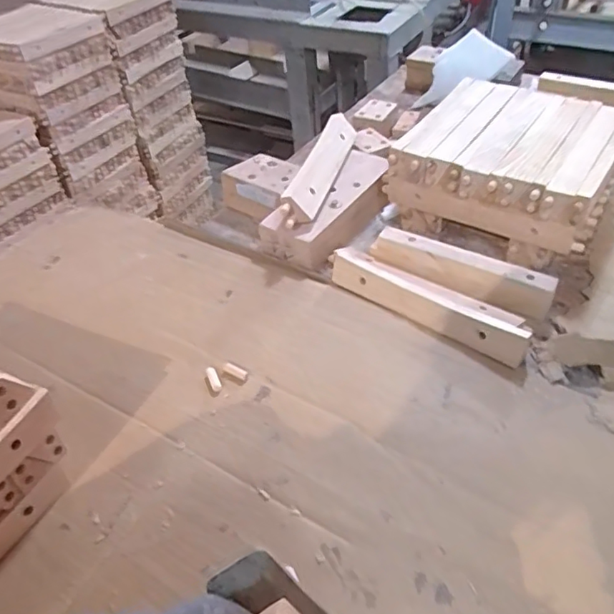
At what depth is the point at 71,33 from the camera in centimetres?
135.4

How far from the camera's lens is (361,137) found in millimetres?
917

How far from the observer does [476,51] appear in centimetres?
102.7

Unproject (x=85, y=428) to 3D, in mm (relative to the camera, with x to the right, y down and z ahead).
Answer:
(-231, 126, 593)

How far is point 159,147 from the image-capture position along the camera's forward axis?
176.1 centimetres

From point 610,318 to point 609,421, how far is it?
0.154m

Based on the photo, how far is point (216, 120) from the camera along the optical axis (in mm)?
2385

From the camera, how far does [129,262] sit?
0.788 meters

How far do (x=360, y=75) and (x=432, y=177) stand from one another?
1540mm

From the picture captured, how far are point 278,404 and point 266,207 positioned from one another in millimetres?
339

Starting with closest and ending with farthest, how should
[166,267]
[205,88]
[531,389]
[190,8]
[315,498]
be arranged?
[315,498] → [531,389] → [166,267] → [190,8] → [205,88]

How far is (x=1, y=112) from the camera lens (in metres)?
1.431

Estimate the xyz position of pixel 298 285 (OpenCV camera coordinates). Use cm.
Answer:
(-1.2, -2.7, 73.8)

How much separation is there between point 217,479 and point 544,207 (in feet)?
1.594

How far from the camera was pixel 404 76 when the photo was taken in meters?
1.167

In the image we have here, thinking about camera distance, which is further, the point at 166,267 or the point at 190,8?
the point at 190,8

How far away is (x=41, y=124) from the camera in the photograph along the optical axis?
4.585 ft

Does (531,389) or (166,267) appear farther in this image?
(166,267)

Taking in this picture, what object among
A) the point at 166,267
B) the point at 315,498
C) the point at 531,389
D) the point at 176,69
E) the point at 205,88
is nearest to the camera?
the point at 315,498

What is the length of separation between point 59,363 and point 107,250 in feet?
0.699

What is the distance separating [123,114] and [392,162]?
42.91 inches

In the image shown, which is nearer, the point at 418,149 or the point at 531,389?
the point at 531,389

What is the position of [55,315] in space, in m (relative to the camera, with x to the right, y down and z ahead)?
(-0.326, 0.011, 0.738)
